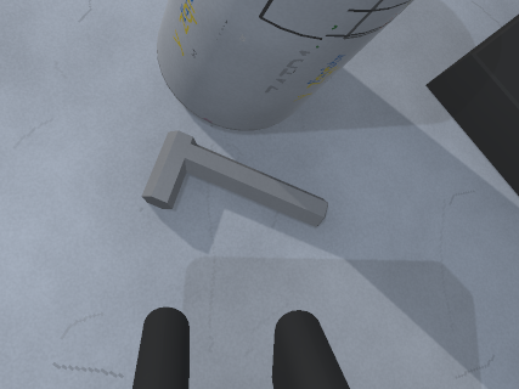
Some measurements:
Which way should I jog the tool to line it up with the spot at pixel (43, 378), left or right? left
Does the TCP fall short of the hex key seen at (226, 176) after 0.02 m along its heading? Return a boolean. true
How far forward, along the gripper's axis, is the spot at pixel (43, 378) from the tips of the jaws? about 1.2 cm
